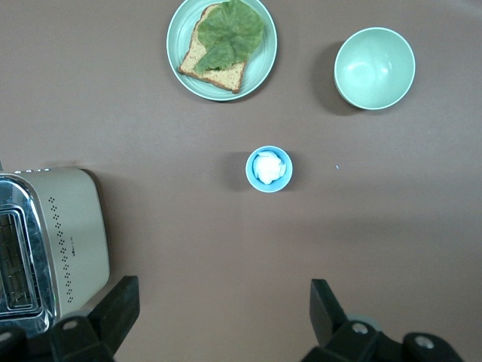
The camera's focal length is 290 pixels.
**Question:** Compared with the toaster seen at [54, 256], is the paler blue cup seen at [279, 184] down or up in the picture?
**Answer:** Up

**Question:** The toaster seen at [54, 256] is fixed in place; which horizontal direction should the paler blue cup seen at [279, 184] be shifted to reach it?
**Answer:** Left

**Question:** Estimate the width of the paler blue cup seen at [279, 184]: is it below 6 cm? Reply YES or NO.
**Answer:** NO

